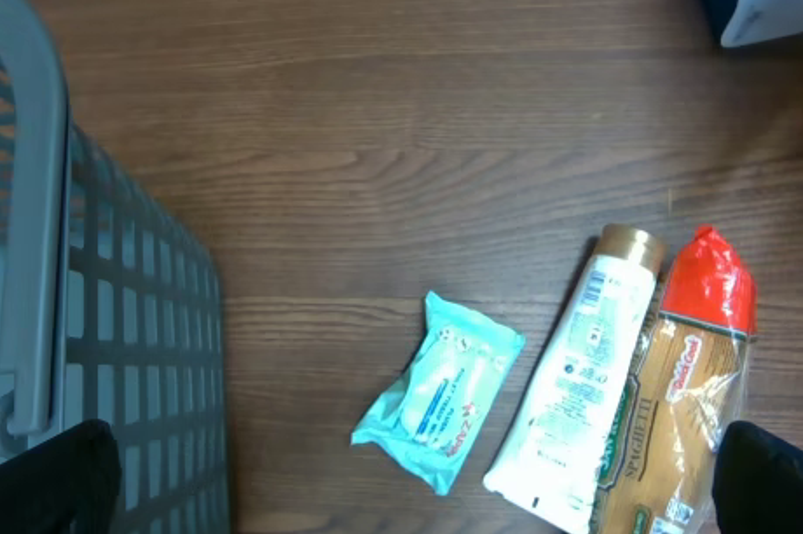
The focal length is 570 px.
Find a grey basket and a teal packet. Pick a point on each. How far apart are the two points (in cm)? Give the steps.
Grey basket: pixel (34, 283), depth ≈ 17.2 cm
Teal packet: pixel (423, 419), depth ≈ 39.9 cm
Gap in the image plane ≈ 16.5 cm
Depth gap = 39.9 - 17.2 = 22.7 cm
Distance = sqrt(gap in the image plane^2 + depth gap^2) = sqrt(16.5^2 + 22.7^2) = 28.1 cm
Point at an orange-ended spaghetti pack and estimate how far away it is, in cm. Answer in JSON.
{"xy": [686, 383], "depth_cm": 37.6}
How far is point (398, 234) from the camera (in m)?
0.459
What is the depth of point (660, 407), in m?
0.378
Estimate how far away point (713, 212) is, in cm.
44.6
